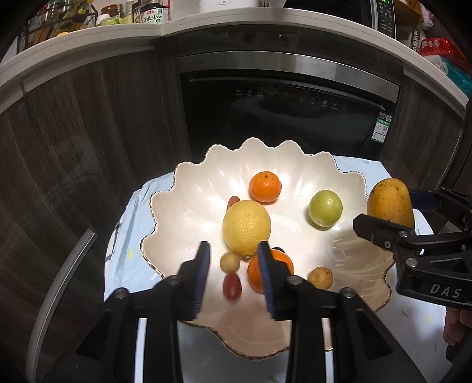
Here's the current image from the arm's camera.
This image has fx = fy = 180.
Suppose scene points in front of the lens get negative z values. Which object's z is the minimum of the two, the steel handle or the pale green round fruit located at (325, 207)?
the steel handle
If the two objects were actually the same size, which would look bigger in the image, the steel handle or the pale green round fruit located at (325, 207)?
the pale green round fruit
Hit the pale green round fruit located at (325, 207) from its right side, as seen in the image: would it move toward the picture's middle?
yes
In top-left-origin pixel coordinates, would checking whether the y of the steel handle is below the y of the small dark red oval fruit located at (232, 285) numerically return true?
yes
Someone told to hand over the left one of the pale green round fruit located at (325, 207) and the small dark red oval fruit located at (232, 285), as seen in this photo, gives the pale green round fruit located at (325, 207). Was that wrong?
yes
